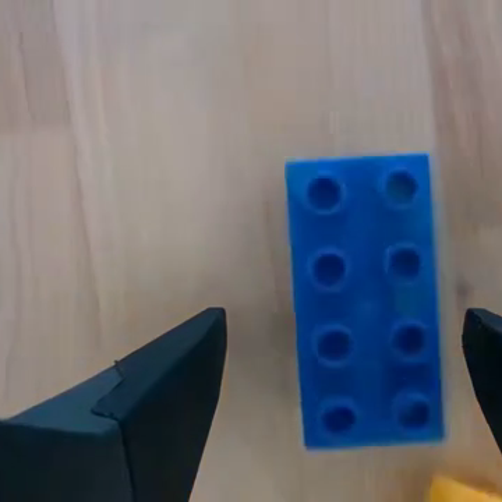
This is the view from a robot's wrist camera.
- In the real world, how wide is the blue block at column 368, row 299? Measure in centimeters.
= 3.2
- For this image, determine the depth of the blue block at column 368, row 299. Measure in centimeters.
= 9.7
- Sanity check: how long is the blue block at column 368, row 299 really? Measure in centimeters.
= 6.2
